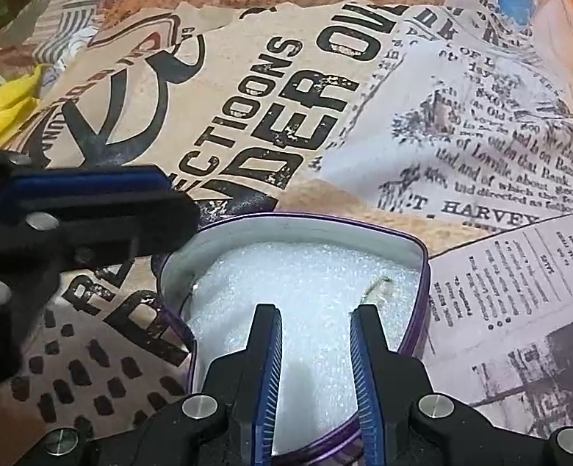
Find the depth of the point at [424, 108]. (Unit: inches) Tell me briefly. The estimated depth of the point at [424, 108] from the camera is 9.2 inches.
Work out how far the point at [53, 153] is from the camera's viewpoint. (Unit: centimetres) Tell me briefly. The point at [53, 153] sits 23.9 centimetres from the camera.
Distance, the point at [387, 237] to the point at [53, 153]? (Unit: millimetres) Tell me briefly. The distance from the point at [387, 237] to the point at [53, 153] is 195 millimetres.
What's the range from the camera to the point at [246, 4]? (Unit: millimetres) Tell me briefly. From the lens, the point at [246, 4] is about 407 millimetres away.
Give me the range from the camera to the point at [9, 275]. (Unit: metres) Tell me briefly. The point at [9, 275] sits 0.078 metres from the camera.
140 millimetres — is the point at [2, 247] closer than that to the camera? yes
